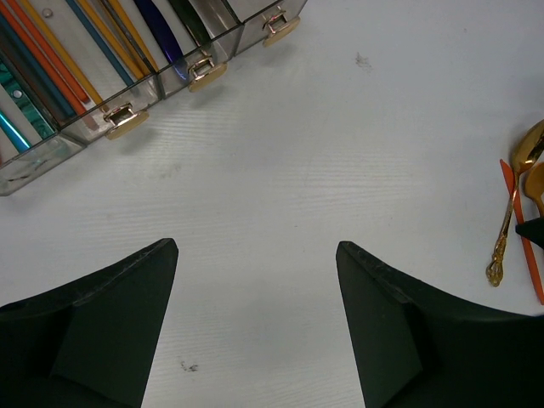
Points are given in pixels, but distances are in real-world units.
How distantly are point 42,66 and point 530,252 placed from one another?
0.556m

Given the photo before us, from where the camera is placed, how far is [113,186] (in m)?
0.298

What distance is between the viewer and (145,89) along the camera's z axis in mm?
259

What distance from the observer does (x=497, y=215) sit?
1.283 ft

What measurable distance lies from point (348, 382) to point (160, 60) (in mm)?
375

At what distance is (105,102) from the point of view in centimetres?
23.5

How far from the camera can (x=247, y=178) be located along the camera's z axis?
12.80 inches

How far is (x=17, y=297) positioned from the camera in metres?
0.282

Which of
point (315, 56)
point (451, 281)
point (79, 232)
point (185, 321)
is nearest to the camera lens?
point (79, 232)

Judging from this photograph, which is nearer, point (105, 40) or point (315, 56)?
point (105, 40)

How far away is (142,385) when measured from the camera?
11.2cm

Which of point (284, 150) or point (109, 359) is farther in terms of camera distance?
point (284, 150)

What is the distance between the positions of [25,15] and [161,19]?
110mm

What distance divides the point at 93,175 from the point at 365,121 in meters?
0.273

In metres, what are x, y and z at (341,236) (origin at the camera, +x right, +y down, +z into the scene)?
(0.076, 0.029, 0.347)

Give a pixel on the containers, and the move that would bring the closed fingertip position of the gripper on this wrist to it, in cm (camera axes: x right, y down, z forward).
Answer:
(162,85), offset (-8.2, -11.9, 12.2)

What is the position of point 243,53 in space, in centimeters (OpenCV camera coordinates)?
(-2.5, -15.2, 32.4)

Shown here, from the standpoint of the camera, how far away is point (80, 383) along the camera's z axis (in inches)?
2.98
